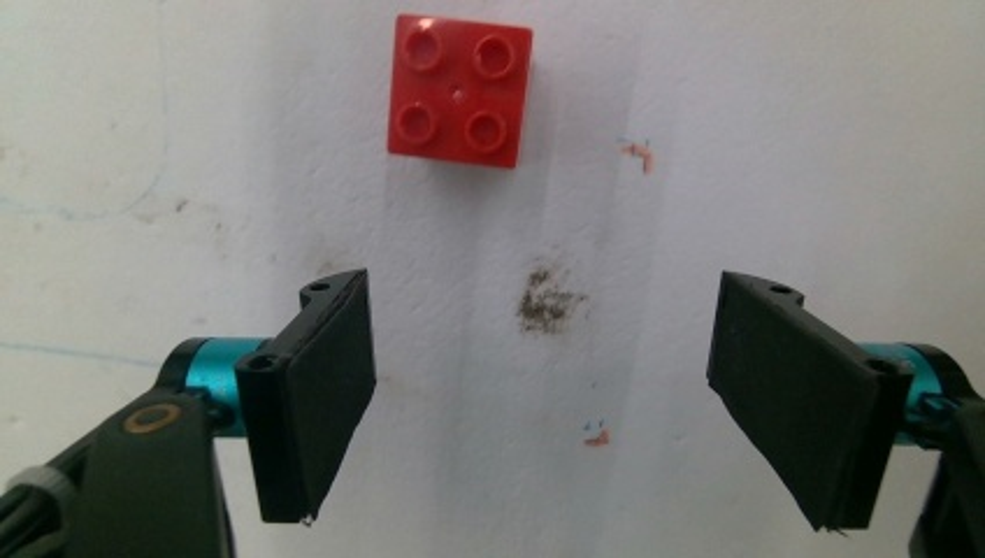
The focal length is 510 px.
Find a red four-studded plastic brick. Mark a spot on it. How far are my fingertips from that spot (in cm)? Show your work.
Where the fingertips would meet: pixel (535, 312), depth ≈ 11.4 cm
Red four-studded plastic brick: pixel (461, 59), depth ≈ 11.1 cm
Ahead = object depth - fingertip depth = 11.1 - 11.4 = -0.3 cm
Right of the fingertips ≈ -1.7 cm
Down from the fingertips ≈ -5.6 cm
Distance = √(ahead² + right² + down²) = √((-0.3)² + (-1.7)² + (-5.6)²) = 5.9 cm
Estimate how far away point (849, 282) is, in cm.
15.8
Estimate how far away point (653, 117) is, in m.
0.150
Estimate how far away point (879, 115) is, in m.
0.146
